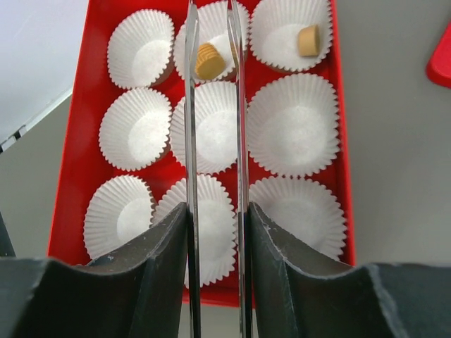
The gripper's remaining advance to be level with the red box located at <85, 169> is 6.5 centimeters.
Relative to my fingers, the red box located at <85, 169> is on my left.
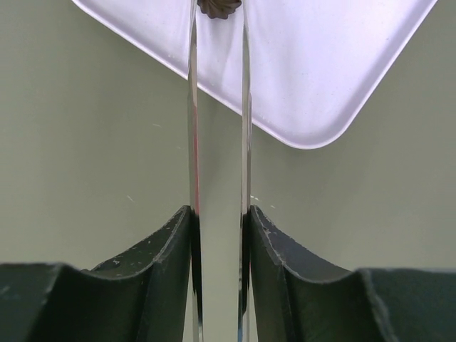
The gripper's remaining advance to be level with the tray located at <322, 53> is 11.2 centimeters.
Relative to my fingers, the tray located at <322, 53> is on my right.
